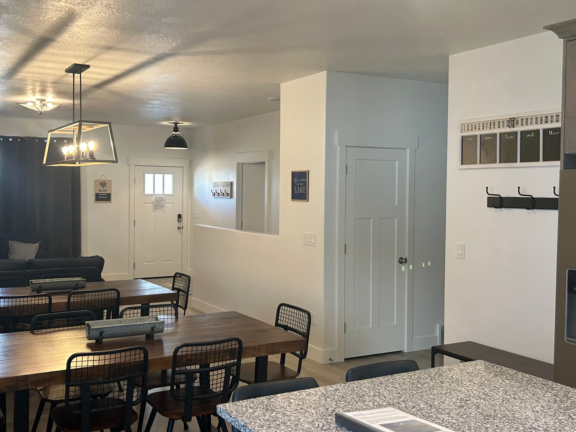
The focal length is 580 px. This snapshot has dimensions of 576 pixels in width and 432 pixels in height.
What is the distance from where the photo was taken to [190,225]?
33.9 feet

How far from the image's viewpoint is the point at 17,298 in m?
3.92

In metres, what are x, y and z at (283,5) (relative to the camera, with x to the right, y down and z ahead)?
(-0.02, -1.19, 3.26)

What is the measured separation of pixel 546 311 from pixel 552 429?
2337 mm

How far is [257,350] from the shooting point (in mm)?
3218

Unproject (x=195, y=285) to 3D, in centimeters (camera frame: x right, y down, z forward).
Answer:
(-121, 91, 757)

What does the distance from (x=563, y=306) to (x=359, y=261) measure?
261 centimetres

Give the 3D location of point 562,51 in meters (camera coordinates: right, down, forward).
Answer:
(1.64, -0.99, 3.59)

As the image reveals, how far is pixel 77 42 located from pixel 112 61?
66 cm

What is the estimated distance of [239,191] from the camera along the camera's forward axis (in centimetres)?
874

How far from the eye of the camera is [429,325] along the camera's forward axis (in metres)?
5.94

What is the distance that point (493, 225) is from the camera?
4.25 m

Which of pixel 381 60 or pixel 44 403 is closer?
pixel 44 403

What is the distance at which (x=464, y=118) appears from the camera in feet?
14.6

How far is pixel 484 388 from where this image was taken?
83.2 inches

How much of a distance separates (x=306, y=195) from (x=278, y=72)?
1.15 meters

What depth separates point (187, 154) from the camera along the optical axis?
402 inches

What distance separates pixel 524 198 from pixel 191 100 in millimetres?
4051

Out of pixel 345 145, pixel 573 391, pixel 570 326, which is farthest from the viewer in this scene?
pixel 345 145

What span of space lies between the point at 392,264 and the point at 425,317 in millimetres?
712

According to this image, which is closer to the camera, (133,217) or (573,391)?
(573,391)

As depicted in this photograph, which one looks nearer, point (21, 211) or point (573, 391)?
point (573, 391)

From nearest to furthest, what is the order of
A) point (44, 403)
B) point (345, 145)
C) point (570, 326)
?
point (570, 326)
point (44, 403)
point (345, 145)
